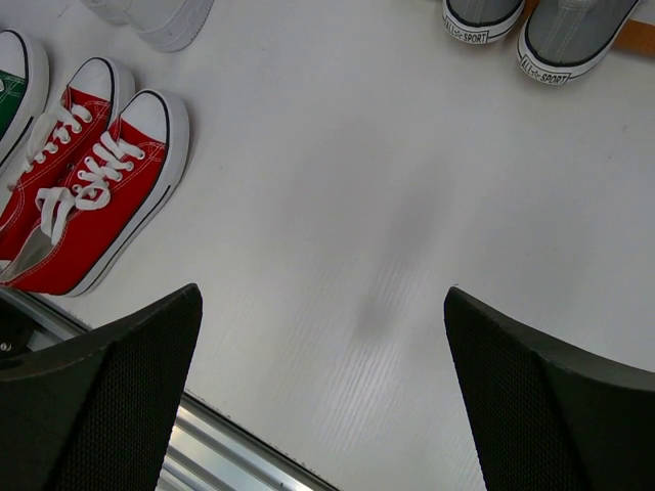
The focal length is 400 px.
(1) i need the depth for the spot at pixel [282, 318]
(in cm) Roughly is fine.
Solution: about 39 centimeters
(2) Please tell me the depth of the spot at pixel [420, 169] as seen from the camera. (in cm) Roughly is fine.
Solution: about 37 centimeters
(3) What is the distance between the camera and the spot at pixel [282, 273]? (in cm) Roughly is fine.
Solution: about 39 centimeters
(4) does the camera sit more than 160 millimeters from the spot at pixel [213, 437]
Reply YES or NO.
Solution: YES
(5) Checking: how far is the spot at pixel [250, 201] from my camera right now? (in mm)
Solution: about 412 millimeters
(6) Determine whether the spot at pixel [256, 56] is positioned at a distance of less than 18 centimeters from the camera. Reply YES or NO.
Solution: NO
